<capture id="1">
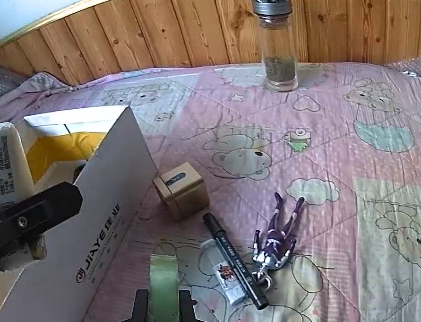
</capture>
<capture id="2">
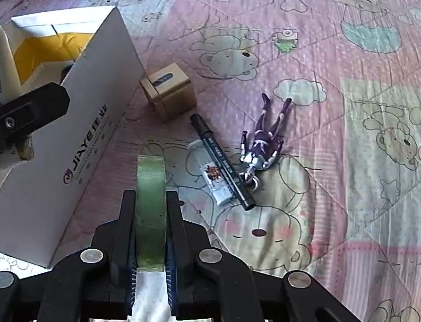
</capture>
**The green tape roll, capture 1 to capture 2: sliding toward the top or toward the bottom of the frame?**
toward the top

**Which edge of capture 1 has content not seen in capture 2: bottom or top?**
top

